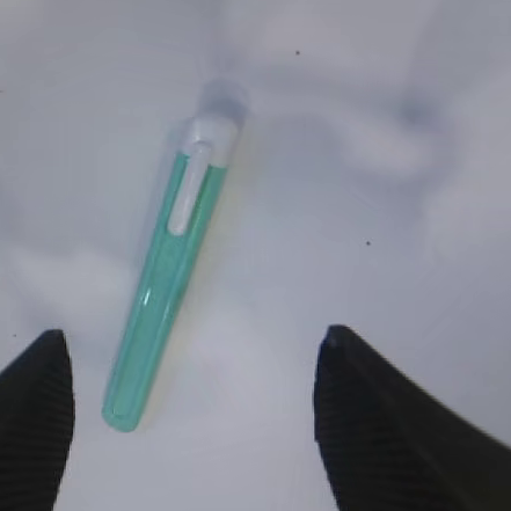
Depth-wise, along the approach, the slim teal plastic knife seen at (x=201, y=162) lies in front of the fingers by 2.1 inches.
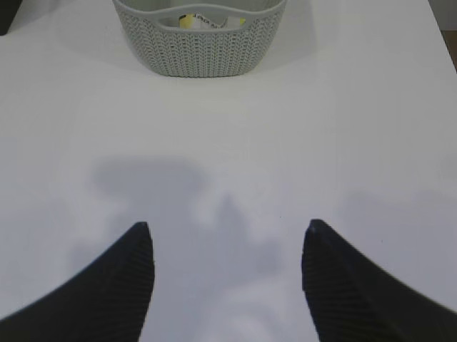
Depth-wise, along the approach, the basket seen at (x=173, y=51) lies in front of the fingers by 8.8 inches.
